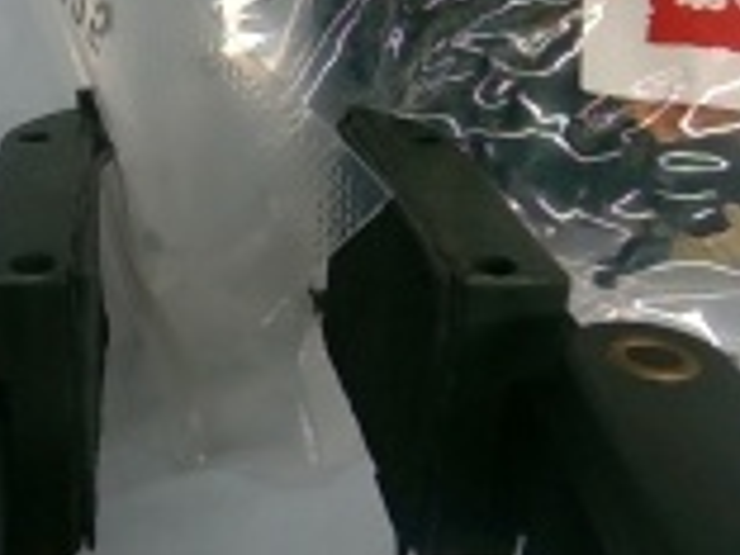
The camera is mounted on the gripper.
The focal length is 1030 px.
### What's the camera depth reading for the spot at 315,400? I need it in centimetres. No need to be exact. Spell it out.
ten centimetres

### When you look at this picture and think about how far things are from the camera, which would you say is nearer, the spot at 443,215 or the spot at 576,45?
the spot at 443,215

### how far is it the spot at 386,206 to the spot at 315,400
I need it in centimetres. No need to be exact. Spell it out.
two centimetres

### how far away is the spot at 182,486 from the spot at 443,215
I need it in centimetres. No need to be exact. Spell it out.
four centimetres

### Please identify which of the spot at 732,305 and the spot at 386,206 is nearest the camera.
the spot at 386,206

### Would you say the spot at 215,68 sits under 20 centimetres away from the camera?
yes

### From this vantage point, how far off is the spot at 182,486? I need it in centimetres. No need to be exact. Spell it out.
ten centimetres

